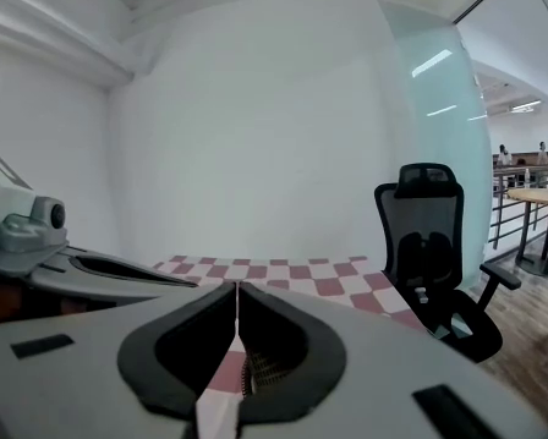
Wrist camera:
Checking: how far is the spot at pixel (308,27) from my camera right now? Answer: I'd estimate 35.8 inches.
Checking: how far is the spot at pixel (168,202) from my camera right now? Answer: I'd estimate 47.2 inches.
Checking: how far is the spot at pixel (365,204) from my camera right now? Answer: I'd estimate 47.9 inches.
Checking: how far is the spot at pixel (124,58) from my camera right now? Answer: I'd estimate 29.1 inches.
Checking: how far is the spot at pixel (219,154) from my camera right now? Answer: I'd estimate 44.3 inches.
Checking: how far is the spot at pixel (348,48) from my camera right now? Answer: I'd estimate 37.5 inches.
